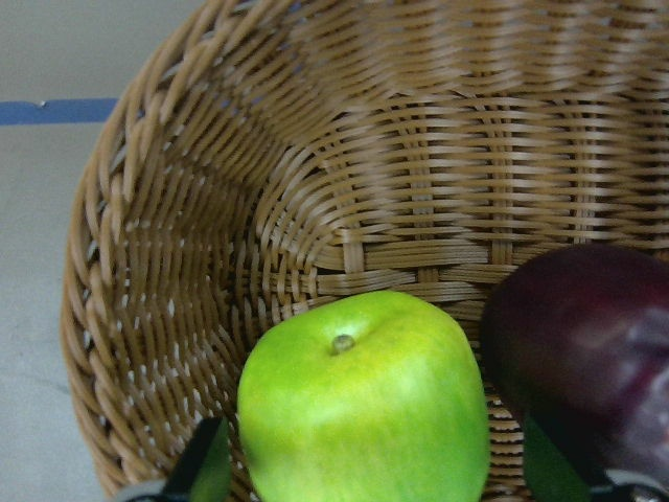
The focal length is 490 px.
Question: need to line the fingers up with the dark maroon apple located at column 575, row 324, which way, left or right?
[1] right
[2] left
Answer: 1

